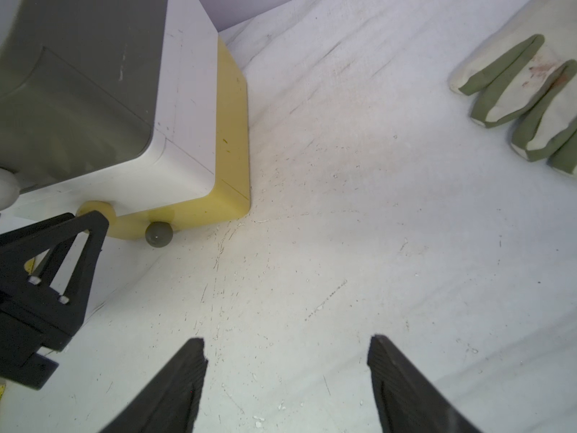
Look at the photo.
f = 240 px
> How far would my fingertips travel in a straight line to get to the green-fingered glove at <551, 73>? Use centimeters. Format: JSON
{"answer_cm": 31.8}
